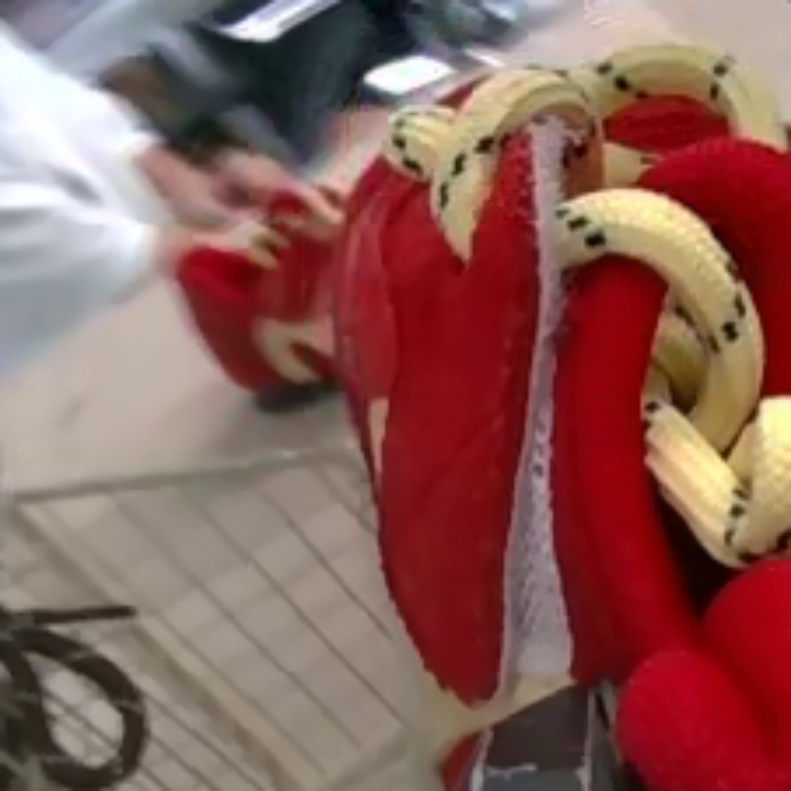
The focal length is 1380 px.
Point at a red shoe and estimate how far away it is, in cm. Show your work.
Pixel: (253, 292)
Edge pixels: (252, 392), (260, 218)
Span in the image = √((260 − 252)² + (392 − 218)²) = 174 px
Physical span ≈ 6.5 cm
Depth = focal length × physical span / span in the image = 1380 × 6.5 / 174 = 51.6 cm
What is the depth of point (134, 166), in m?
1.022
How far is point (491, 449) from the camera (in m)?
0.099
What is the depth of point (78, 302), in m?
0.921
